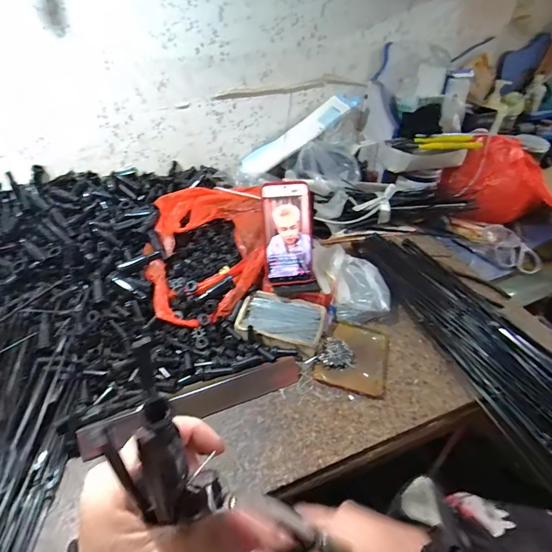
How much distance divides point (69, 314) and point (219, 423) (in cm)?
27.8

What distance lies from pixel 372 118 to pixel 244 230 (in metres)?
0.557

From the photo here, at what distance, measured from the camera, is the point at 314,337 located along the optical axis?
0.580m

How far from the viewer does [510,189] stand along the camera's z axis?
2.879 feet

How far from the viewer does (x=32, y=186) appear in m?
0.734

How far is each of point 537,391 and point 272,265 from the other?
15.89 inches

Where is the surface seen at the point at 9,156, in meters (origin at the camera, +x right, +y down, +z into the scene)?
(-0.515, -0.231, 0.682)

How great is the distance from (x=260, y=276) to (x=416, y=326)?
275 mm

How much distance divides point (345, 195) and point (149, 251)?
1.425ft

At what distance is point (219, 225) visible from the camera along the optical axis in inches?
28.75

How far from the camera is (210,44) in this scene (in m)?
0.712

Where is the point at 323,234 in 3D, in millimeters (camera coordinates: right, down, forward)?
(100, -90, 785)

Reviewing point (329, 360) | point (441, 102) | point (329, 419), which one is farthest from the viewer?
point (441, 102)

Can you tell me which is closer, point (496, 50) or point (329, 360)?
point (329, 360)

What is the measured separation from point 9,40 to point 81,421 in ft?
2.044

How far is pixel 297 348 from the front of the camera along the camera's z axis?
22.44 inches

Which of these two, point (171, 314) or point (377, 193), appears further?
point (377, 193)

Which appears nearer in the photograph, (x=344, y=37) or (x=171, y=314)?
(x=171, y=314)

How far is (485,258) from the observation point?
0.860 meters

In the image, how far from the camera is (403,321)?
0.646 meters

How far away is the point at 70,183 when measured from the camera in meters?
0.726

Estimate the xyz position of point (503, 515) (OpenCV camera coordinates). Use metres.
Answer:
(0.174, 0.182, 0.305)

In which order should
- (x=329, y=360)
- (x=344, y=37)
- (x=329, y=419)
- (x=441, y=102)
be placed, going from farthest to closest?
(x=441, y=102) → (x=344, y=37) → (x=329, y=360) → (x=329, y=419)
